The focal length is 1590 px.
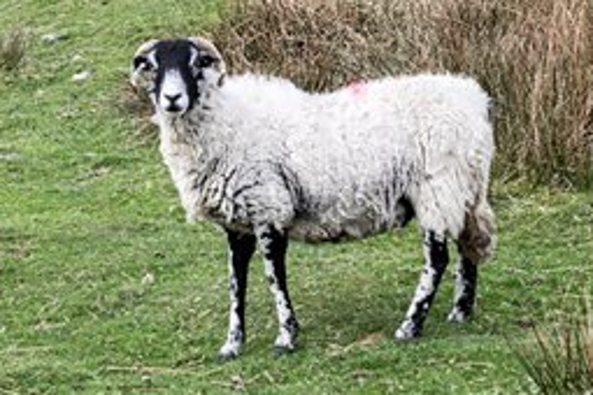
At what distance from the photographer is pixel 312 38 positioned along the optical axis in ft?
37.2

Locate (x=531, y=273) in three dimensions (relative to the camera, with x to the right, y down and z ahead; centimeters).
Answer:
(119, 38, 809)

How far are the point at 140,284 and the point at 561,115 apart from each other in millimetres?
2617

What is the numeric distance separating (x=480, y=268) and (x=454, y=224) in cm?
115

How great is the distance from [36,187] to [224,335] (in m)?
3.42

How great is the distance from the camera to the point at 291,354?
724 centimetres

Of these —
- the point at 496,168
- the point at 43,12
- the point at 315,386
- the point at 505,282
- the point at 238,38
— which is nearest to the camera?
the point at 315,386

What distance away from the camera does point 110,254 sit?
9102mm

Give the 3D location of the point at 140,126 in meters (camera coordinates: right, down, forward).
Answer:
(-1.14, -0.52, 11.64)

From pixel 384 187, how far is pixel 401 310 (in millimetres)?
816

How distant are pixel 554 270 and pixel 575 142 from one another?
126 centimetres

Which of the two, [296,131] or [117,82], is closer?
[296,131]

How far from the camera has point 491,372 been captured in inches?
259

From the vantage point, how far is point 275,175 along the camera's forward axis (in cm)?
727

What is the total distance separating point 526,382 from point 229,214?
5.84 feet

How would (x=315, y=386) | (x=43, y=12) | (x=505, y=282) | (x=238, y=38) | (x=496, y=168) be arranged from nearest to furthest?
1. (x=315, y=386)
2. (x=505, y=282)
3. (x=496, y=168)
4. (x=238, y=38)
5. (x=43, y=12)

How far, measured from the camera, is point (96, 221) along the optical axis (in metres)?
9.78

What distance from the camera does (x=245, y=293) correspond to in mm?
7706

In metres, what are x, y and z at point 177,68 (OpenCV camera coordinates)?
(-0.53, -0.58, 7.16)

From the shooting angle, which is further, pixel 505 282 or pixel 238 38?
pixel 238 38

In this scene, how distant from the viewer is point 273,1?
11.8 metres

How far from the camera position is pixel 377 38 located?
1103 cm
